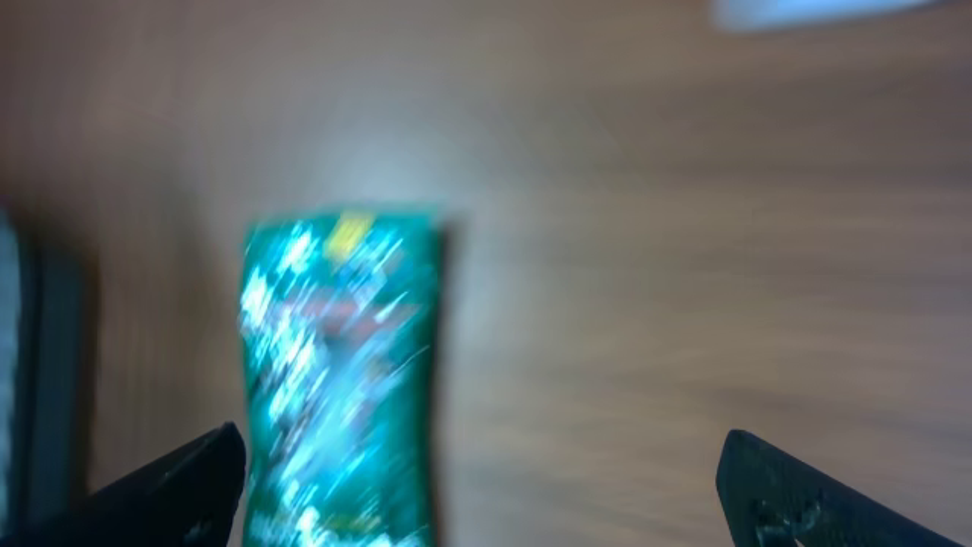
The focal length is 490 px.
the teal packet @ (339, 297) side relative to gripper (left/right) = Left.
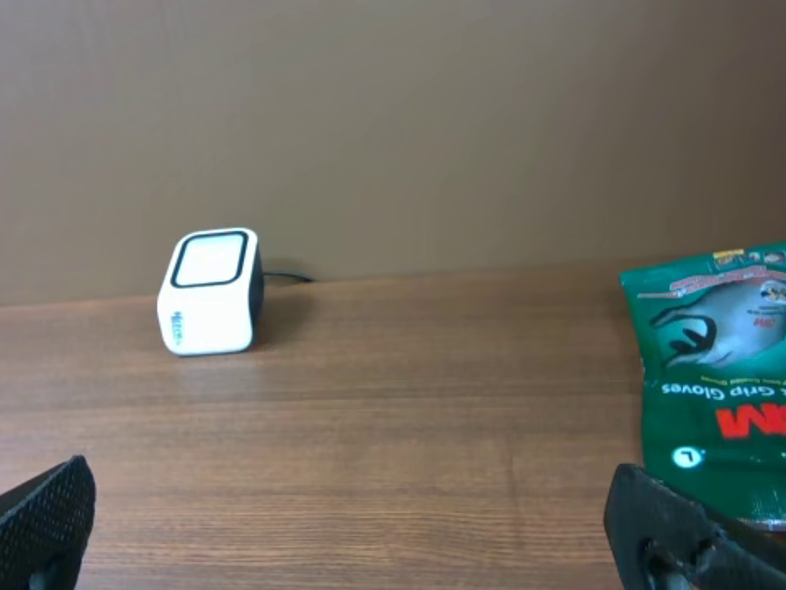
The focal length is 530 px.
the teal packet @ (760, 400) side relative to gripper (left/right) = Right.
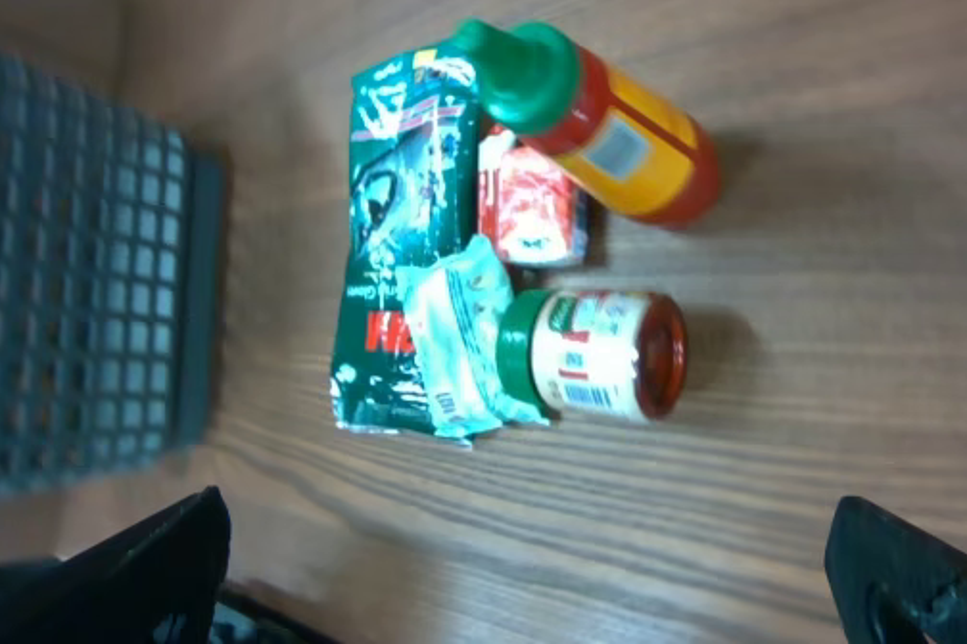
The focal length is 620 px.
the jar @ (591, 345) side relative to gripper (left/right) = Right.
